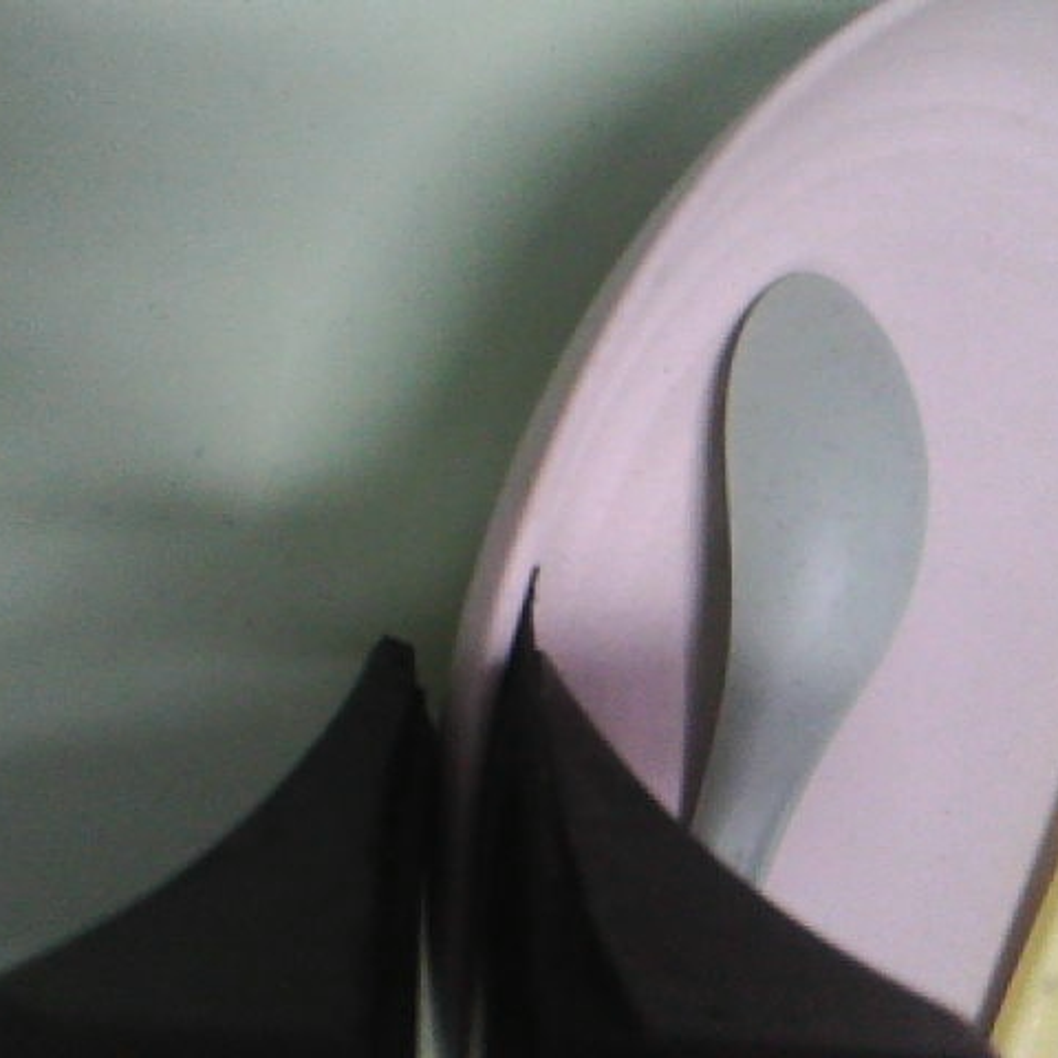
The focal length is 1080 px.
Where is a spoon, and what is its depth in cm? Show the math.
Pixel: (825, 441)
Endpoints: (801, 787), (837, 285)
Span in pixels = sqrt((837 - 801)**2 + (787 - 285)**2) = 503 px
True span ~ 7.6 cm
Depth = focal length * true span / span in pixels = 1080 * 7.6 / 503 = 16.3 cm
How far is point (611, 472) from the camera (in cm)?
14.6
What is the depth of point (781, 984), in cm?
6.3
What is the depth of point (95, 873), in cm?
12.2
